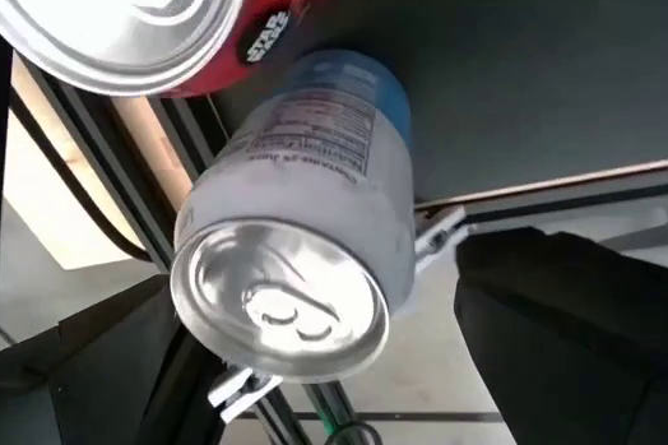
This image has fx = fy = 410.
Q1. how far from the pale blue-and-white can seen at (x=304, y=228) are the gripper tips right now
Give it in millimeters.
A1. 25

